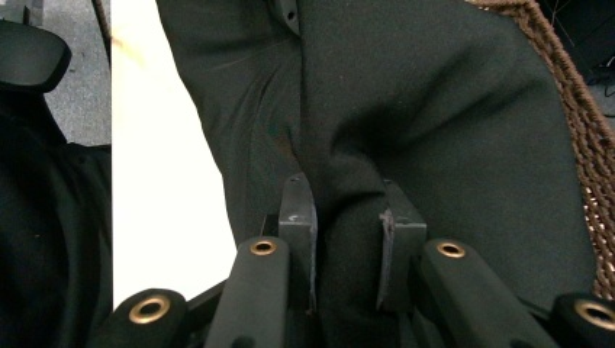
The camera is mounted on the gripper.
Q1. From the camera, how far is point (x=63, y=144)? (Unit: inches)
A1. Its depth is about 20.1 inches.

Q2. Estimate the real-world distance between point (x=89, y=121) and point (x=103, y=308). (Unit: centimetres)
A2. 90.3 centimetres or so.

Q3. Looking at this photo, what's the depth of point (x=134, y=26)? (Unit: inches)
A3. That's 16.9 inches.

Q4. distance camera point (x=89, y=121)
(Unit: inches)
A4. 41.0 inches or so.

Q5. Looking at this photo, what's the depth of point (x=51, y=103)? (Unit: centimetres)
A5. About 104.3 centimetres from the camera.

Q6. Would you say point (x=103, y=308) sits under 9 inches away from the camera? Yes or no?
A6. no

